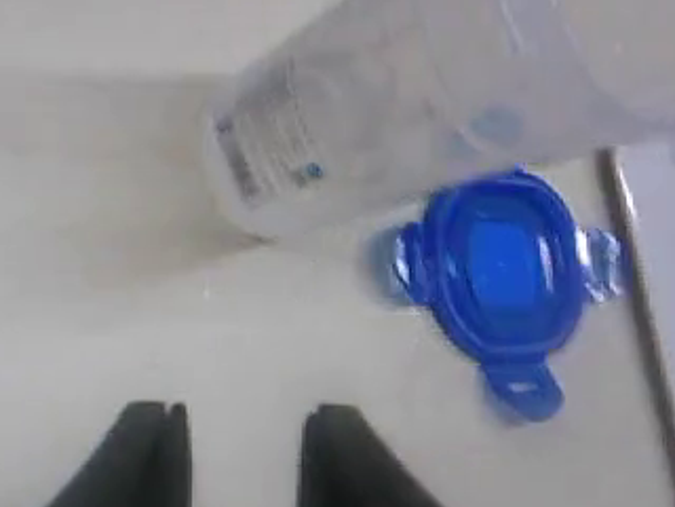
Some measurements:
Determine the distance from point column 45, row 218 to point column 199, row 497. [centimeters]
10.5 cm

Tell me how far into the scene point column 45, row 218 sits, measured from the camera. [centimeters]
33.4 cm

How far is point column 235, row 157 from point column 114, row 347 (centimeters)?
8.1 cm

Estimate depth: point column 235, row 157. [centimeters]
36.8 cm

